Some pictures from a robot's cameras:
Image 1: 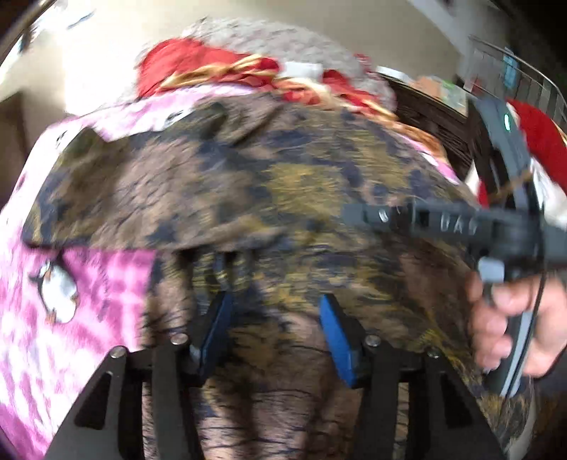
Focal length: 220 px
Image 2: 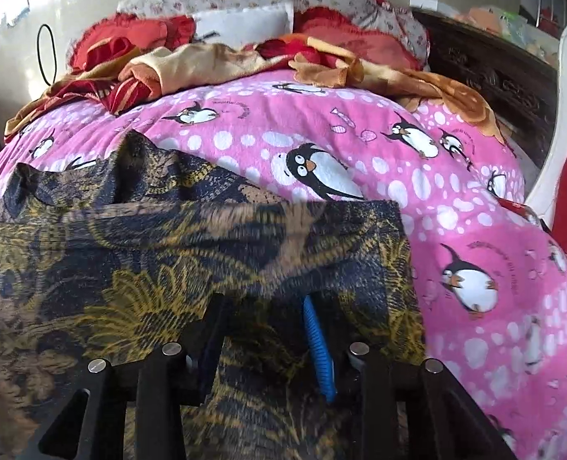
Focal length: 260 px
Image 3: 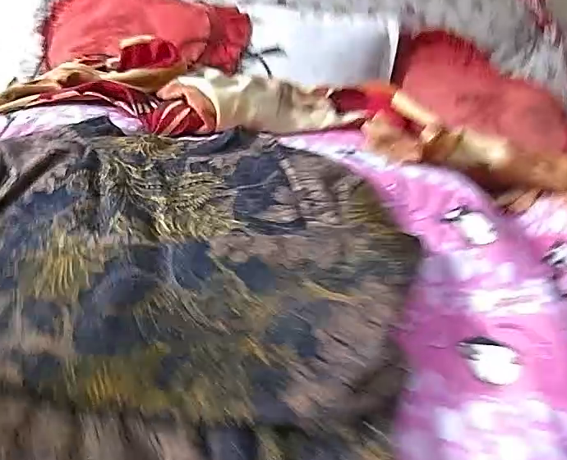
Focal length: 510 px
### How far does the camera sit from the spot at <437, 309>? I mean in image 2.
I'd estimate 12.9 cm.

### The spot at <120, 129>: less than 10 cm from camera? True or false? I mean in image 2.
false

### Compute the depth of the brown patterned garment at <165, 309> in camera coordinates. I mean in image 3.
Depth: 30.4 cm.

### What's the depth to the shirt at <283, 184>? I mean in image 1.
18.9 cm.

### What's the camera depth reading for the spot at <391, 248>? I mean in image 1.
About 16.9 cm from the camera.

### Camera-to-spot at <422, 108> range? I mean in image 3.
Depth: 56.1 cm.

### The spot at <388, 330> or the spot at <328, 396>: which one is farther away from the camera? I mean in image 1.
The more distant is the spot at <388, 330>.

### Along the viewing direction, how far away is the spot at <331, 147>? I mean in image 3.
I'd estimate 50.3 cm.

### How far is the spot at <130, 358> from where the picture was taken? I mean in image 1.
Estimated at 6.4 cm.

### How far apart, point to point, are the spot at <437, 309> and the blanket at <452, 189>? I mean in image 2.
~10.4 cm

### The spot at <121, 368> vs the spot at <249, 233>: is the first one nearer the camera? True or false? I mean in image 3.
true

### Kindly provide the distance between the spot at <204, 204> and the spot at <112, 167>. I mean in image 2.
Best guess: 7.8 cm.

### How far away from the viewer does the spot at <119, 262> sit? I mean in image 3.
Around 33.7 cm.

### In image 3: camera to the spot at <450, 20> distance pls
I'd say 97.2 cm.

